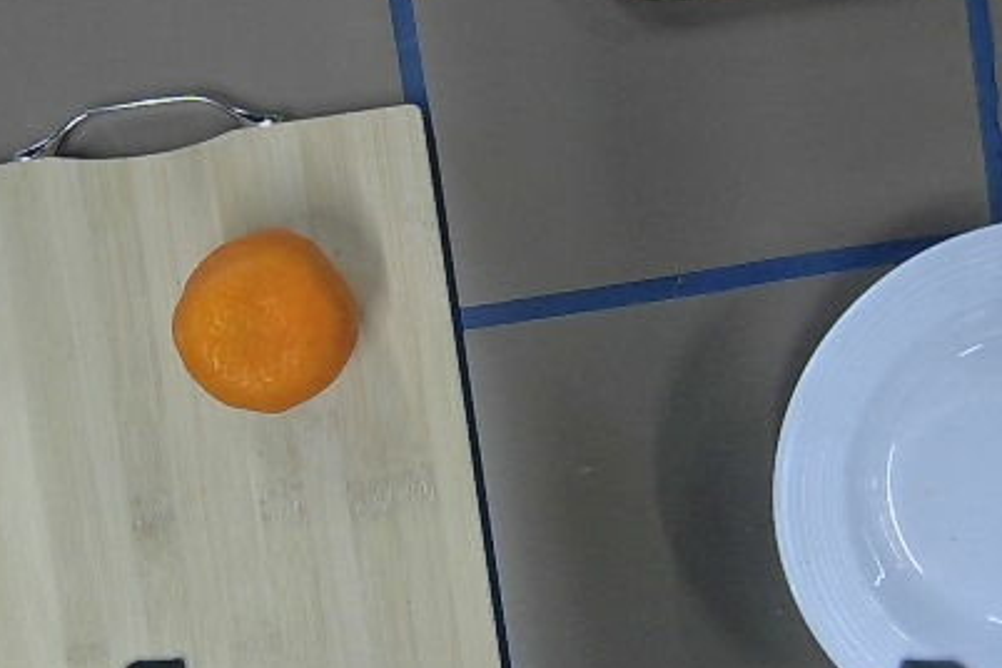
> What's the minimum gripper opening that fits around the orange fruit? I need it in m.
0.068
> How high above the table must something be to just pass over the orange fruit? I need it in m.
0.080
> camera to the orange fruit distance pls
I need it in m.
0.433
